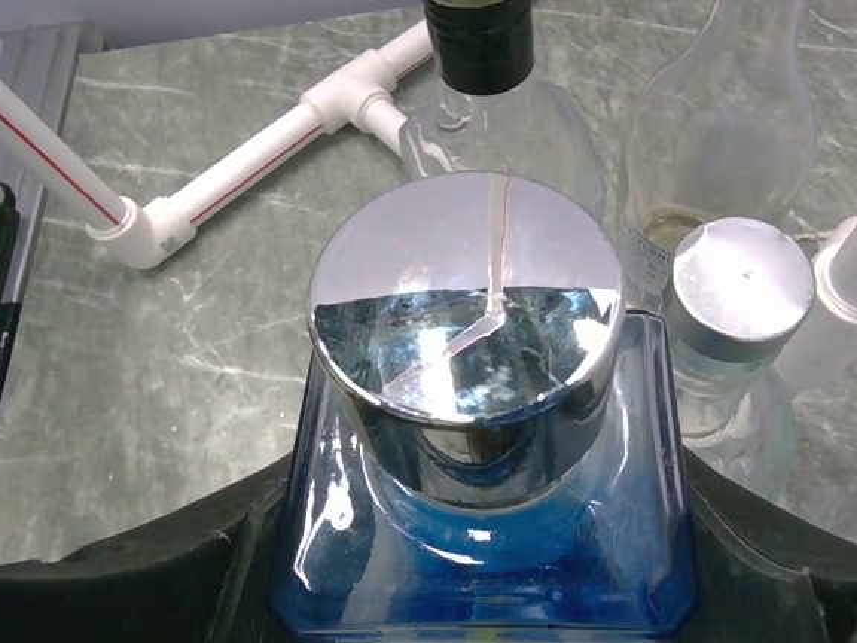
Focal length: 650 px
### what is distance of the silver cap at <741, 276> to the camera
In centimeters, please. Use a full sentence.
The silver cap at <741, 276> is at a depth of 14.7 cm.

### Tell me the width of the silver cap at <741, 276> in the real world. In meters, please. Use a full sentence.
To fit around the silver cap at <741, 276>, the fingers should spread 0.031 m.

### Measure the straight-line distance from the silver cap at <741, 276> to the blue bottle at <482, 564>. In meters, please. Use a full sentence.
The distance from the silver cap at <741, 276> to the blue bottle at <482, 564> is 0.092 m.

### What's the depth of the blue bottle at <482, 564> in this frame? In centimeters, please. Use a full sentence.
The blue bottle at <482, 564> lies at roughly 9.2 cm from the camera.

